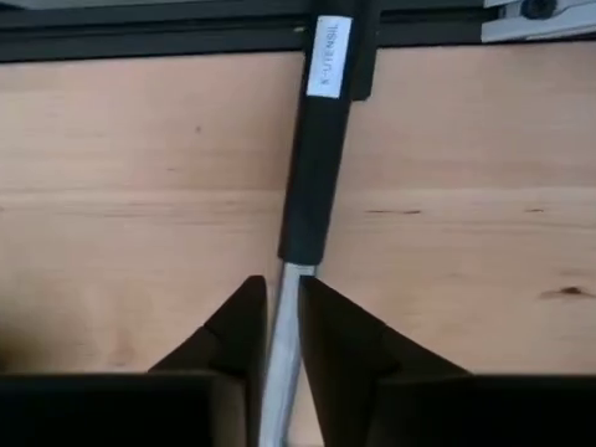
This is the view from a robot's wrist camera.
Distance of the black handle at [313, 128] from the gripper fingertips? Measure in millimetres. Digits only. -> 75
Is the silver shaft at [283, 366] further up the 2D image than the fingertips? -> no
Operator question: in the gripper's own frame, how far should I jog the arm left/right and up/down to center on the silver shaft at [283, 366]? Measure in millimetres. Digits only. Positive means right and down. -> 7, 68
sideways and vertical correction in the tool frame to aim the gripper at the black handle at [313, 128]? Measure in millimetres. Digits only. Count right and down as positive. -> 16, -38
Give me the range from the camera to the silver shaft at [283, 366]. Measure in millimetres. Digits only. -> 184
